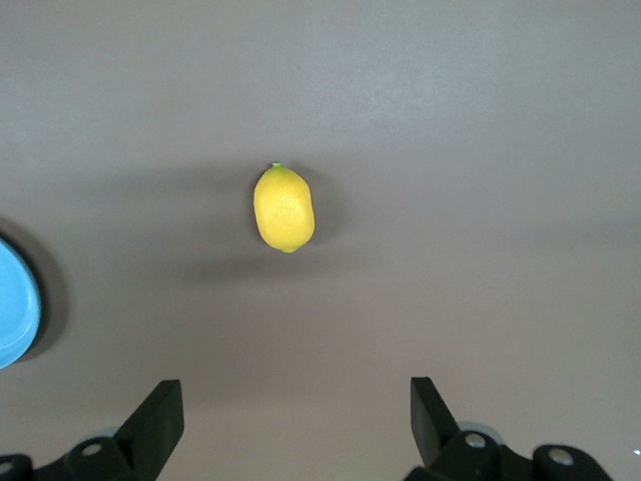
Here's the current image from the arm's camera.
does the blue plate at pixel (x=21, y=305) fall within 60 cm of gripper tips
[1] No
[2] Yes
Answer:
2
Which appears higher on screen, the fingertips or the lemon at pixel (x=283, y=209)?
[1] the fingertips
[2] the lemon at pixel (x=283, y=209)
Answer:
2
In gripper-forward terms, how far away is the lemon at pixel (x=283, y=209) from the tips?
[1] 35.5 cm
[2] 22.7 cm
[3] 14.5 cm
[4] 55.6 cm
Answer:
2
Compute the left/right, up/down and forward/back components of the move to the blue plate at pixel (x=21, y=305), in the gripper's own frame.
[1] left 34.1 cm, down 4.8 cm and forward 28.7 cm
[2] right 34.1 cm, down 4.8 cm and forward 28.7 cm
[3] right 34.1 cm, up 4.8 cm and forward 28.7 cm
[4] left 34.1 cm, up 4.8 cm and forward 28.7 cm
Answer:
1
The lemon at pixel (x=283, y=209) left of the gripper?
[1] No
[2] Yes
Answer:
2
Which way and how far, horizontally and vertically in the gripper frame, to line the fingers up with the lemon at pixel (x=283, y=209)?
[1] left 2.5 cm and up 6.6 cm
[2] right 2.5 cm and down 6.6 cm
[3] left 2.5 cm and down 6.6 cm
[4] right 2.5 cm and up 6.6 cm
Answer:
1
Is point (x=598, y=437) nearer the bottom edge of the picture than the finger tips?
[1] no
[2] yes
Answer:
2
